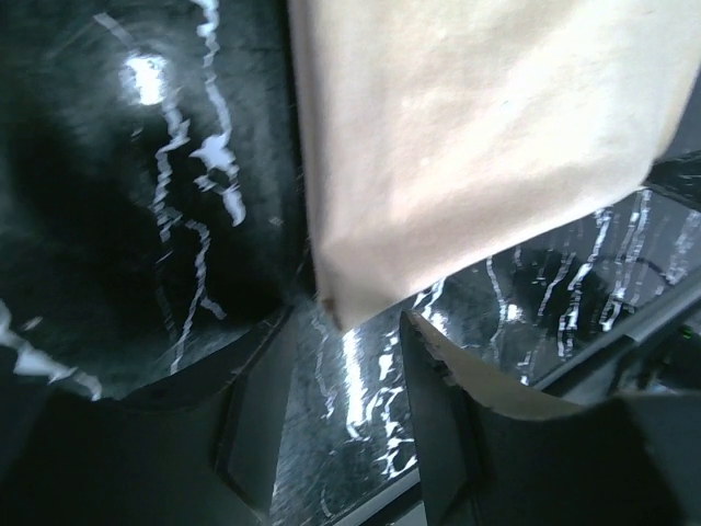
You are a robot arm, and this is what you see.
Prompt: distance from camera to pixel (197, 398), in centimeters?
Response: 7.2 cm.

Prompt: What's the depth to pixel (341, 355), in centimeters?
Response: 17.6 cm.

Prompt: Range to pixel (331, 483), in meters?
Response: 0.208 m.

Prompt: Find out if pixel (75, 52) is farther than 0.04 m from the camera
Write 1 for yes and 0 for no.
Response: 1

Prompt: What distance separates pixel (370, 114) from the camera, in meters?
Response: 0.125 m.

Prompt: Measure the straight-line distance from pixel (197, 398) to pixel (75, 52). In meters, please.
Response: 0.079 m.

